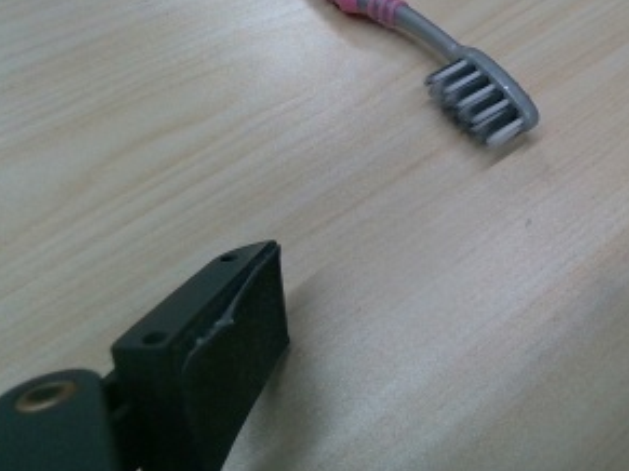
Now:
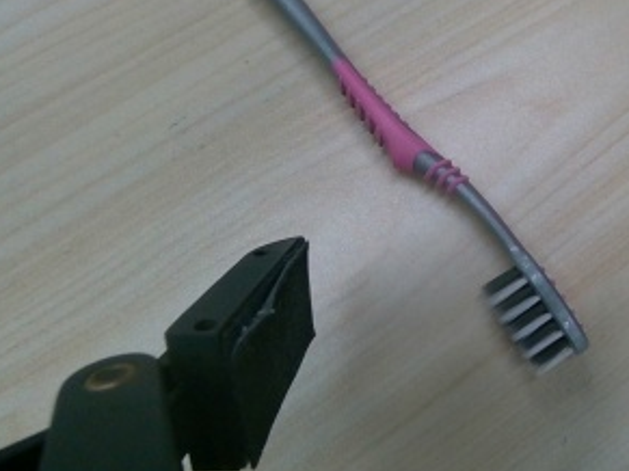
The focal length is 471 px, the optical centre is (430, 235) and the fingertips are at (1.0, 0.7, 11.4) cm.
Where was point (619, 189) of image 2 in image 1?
[555, 24]
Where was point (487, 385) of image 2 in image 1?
[436, 177]
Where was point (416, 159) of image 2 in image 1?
out of view
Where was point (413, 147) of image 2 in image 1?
out of view
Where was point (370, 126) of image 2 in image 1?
out of view
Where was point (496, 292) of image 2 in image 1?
[435, 75]
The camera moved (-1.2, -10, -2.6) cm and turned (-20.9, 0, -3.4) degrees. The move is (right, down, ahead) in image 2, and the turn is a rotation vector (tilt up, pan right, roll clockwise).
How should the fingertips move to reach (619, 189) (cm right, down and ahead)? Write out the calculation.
Same point in image 1: (555, 24)
Lens distortion: small
With the camera's turn undone = (555, 24) rotated by (20.9, 0, 3.4) degrees = (613, -225)
Shift in y = -225 − 189 = -414 px
Pixels from centre = -225 − 235 = -460 px
Depth = (focal length × move down − pixels from centre × move ahead) / shift = (471 × (-10) − (-460) × (-2.6)) / (-414) = (-4710 − 1196) / (-414) = -5906 / (-414) = 14.3 cm
Right of the camera = (x − centre x) × depth / focal length = (619 − 430) × 14.3 / 471 = 5.7 cm
Down from the camera = (y − centre y) × depth / focal length = (189 − 235) × 14.3 / 471 = -1.4 cm
From the fingertips = (right, down, depth) − fingertips = (5.7, -1.4, 14.3) − (1.0, 0.7, 11.4) = (4.7, -2.1, 2.9) cm
Would closing now pinch that exact spot? no
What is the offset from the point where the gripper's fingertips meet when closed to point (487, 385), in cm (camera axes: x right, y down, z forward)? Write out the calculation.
Same point in image 1: (436, 177)
Lens distortion: small
With the camera's turn undone = (436, 177) rotated by (20.9, 0, 3.4) degrees = (446, -14)
Shift in y = -14 − 385 = -399 px
Pixels from centre = -14 − 235 = -249 px
Depth = (focal length × move down − pixels from centre × move ahead) / shift = (471 × (-10) − (-249) × (-2.6)) / (-399) = (-4710 − 647.4) / (-399) = -5357.4 / (-399) = 13.4 cm
Right of the camera = (x − centre x) × depth / focal length = (487 − 430) × 13.4 / 471 = 1.6 cm
Down from the camera = (y − centre y) × depth / focal length = (385 − 235) × 13.4 / 471 = 4.3 cm
From the fingertips = (right, down, depth) − fingertips = (1.6, 4.3, 13.4) − (1.0, 0.7, 11.4) = (0.6, 3.6, 2.0) cm
Would closing now pinch that exact spot? no
